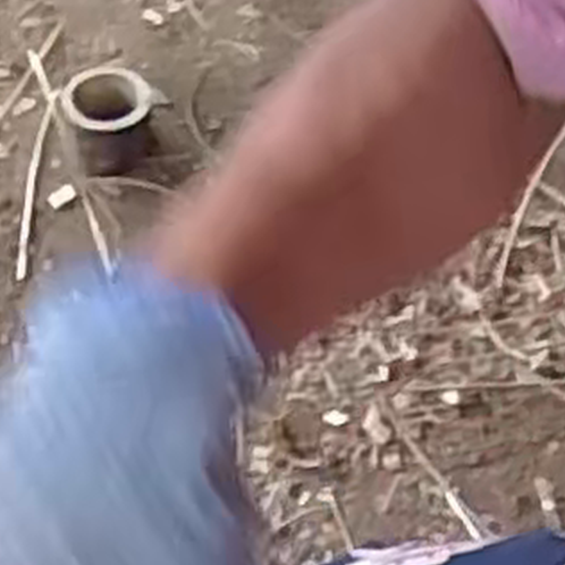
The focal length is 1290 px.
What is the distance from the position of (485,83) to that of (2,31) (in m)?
0.746

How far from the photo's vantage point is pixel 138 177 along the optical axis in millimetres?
986

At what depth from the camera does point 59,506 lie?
246mm

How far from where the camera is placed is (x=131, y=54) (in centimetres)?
106.1

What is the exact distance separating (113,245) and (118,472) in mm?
712

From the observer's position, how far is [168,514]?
25.0 centimetres

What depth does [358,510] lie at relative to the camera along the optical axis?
846mm

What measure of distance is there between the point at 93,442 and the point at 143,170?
2.445ft

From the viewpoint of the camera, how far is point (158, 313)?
0.272 meters

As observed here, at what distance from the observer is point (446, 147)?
0.377m

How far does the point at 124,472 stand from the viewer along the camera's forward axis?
0.828 feet

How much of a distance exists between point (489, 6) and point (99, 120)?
1.986 ft

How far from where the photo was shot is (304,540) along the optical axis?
2.729 ft

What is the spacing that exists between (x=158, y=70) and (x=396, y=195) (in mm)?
716

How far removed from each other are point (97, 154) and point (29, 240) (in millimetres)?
83

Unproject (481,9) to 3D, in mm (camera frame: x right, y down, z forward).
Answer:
(61, -83, 387)

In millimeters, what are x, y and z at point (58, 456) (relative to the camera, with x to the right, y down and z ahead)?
(-44, 34, 255)

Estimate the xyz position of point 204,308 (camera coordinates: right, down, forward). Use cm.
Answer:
(-1.7, 0.5, 27.5)
